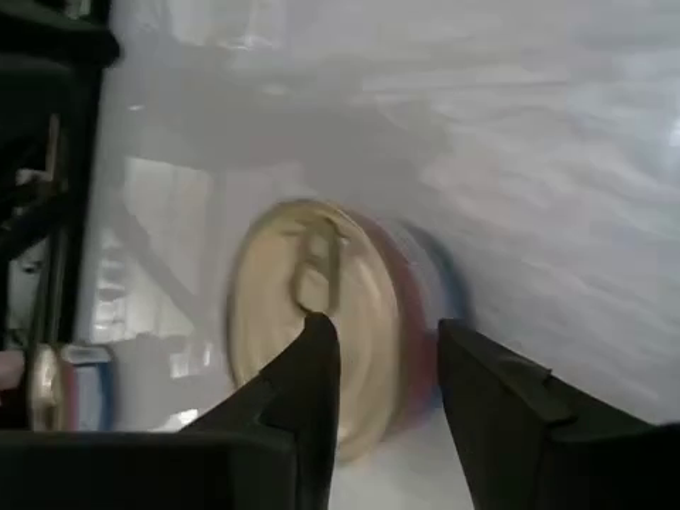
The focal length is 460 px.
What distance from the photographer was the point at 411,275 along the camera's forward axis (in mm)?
134

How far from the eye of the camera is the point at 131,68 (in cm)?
39.1

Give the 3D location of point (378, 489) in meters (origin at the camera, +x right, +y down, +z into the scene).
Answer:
(0.016, 0.093, 0.180)

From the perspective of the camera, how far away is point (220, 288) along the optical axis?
0.894 ft

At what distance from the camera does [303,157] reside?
0.220 metres

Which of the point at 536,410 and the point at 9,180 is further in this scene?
the point at 9,180

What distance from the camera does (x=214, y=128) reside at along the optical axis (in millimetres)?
283

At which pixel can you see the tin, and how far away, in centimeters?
(364, 339), 13.1 centimeters

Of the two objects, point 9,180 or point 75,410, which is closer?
point 75,410

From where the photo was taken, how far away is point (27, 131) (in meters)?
0.180

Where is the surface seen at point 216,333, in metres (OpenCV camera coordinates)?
(-0.074, 0.047, 0.274)

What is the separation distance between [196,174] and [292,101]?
0.103m

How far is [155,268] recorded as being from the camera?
340mm

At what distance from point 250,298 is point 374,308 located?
0.184ft

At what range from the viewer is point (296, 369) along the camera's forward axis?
0.076m

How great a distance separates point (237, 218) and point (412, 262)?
5.87 inches

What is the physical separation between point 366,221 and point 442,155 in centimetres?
4.5

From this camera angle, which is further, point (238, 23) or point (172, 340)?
point (172, 340)
